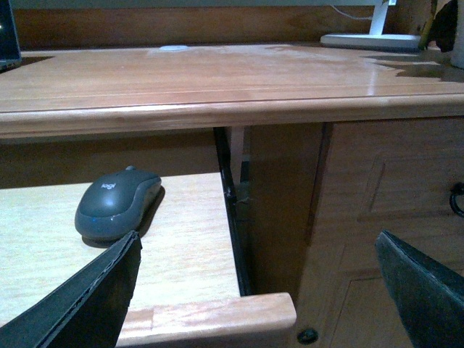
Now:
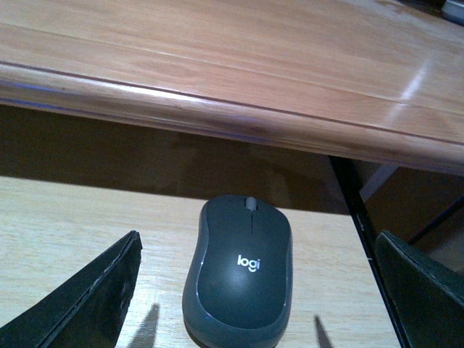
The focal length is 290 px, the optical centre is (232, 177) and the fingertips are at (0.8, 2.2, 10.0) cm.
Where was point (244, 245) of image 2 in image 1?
[109, 180]
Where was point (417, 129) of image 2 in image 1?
[222, 99]
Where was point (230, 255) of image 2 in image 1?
[99, 185]
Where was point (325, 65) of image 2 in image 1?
[180, 84]
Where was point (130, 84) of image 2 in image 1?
[43, 110]
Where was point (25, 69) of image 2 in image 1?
out of view
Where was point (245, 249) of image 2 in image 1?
[109, 181]
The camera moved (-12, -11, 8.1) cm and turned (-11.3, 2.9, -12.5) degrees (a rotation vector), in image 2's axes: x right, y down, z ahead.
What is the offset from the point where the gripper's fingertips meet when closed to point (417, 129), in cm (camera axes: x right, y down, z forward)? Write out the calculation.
In image 1: (222, 99)
Lens distortion: small
With the camera's turn undone = (222, 99) rotated by (11.3, -2.9, 12.5) degrees = (231, 32)
Disparity in x = 231 − 417 = -186 px
Pixels from centre = 231 − 232 = -1 px
Depth = (focal length × move right − pixels from centre × move ahead) / disparity = (290 × (-12) − (-1) × 8.1) / (-186) = (-3480 − (-8.1)) / (-186) = -3471.9 / (-186) = 18.7 cm
Right of the camera ≈ 12.1 cm
Down from the camera ≈ -3.1 cm
From the fingertips = (right, down, depth) − fingertips = (12.1, -3.1, 18.7) − (0.8, 2.2, 10.0) = (11.3, -5.3, 8.7) cm
Between the fingers? no
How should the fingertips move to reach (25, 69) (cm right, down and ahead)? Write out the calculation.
In image 1: out of view, so can't triangulate
Depth ≈ 14.3 cm
Right of the camera = (x − centre x) × depth / focal length = (25 − 232) × 14.3 / 290 = -10.2 cm
Down from the camera = (y − centre y) × depth / focal length = (69 − 177) × 14.3 / 290 = -5.3 cm
From the fingertips = (right, down, depth) − fingertips = (-10.2, -5.3, 14.3) − (0.8, 2.2, 10.0) = (-11.0, -7.5, 4.3) cm
Between the fingers? no
